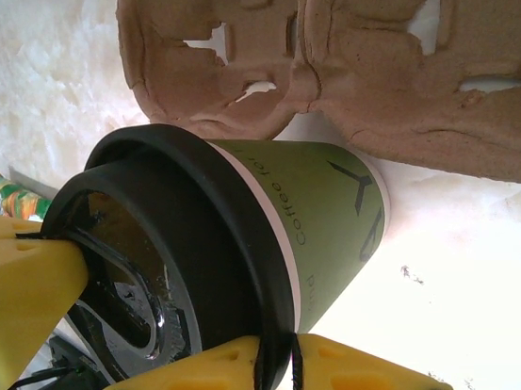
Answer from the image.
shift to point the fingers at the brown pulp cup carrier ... 21 mm to the right, 67 mm up
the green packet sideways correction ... 295 mm to the left
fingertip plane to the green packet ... 304 mm
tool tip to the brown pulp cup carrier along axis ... 83 mm
